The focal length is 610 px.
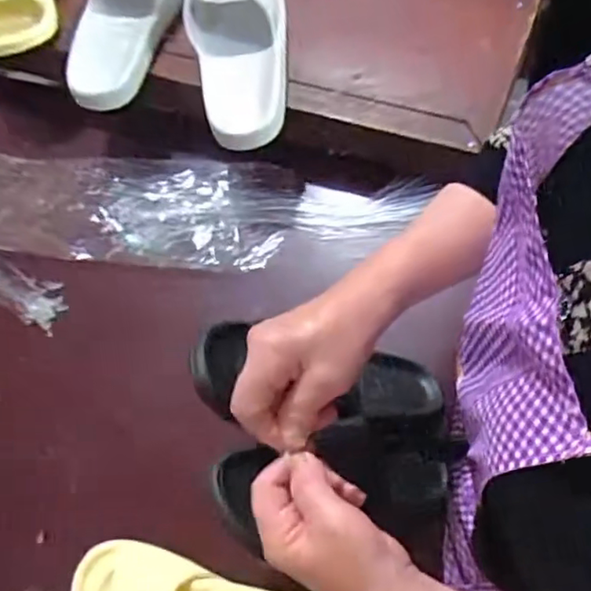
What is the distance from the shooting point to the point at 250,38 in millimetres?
743

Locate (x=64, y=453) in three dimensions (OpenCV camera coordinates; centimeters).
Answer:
(-28.0, 20.0, 78.6)

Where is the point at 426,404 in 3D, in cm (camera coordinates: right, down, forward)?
(13.1, 10.9, 57.8)

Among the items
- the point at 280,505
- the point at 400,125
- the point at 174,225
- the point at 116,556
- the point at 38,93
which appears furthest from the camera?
the point at 38,93

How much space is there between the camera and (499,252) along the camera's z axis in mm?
361

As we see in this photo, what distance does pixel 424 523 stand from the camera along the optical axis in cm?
56.3

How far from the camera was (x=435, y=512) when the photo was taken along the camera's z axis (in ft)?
1.85

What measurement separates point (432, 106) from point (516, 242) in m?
0.40

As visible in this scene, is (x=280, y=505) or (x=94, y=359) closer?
(x=280, y=505)

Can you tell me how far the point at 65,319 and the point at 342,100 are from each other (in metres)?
0.40

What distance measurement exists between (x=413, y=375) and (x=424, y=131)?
274 mm

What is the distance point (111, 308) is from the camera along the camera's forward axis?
2.445 feet

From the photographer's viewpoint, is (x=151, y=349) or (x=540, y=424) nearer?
(x=540, y=424)

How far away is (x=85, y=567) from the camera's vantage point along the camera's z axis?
608 mm

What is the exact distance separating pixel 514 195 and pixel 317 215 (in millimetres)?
418

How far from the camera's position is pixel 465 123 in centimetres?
67.3

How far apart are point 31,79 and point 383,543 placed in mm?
820

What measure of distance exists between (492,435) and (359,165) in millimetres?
471

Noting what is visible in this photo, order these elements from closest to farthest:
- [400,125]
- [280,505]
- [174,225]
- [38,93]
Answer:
[280,505], [400,125], [174,225], [38,93]

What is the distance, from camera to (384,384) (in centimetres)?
57.3

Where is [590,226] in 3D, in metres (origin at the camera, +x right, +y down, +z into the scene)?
(0.159, -0.037, 0.312)

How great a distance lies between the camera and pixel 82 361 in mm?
748

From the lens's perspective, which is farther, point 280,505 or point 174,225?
point 174,225
